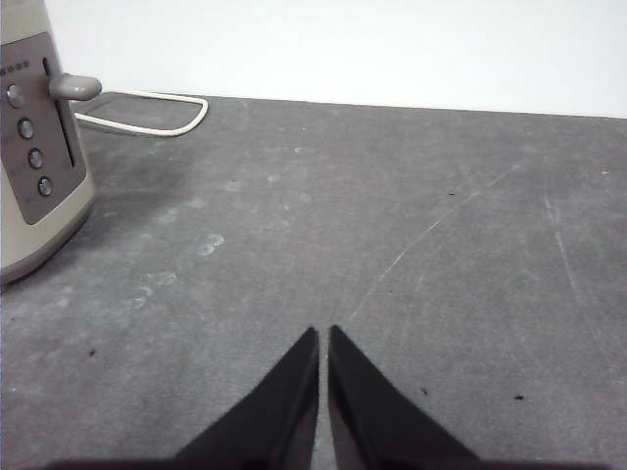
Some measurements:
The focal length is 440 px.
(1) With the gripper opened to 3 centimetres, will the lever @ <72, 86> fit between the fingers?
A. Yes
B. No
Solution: A
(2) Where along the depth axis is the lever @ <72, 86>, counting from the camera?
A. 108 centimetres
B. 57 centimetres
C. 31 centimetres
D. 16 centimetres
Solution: C
